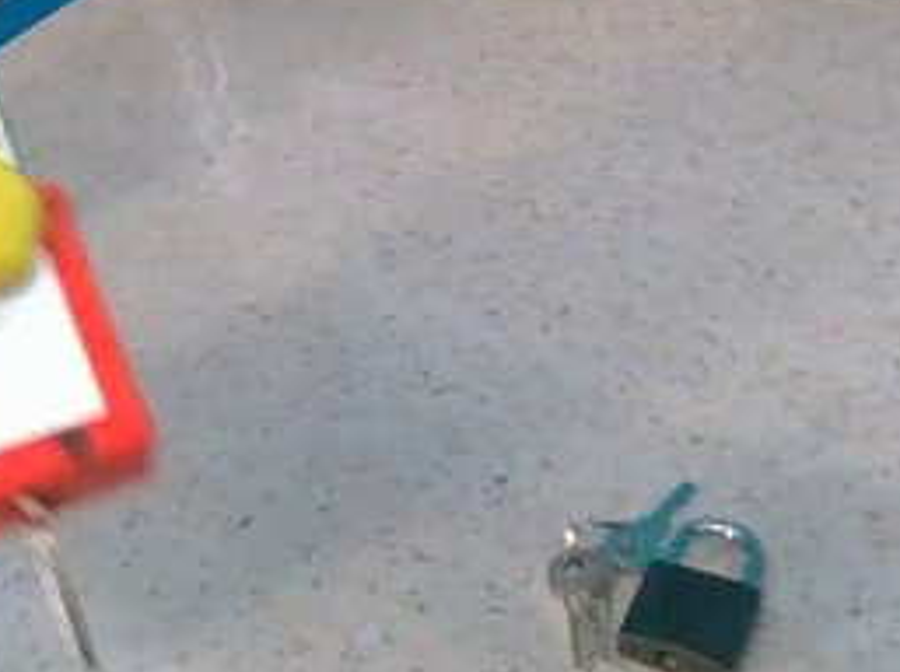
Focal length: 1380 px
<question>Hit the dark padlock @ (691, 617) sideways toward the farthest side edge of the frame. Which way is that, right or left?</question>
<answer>Left</answer>
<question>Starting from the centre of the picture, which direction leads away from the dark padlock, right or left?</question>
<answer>Left</answer>
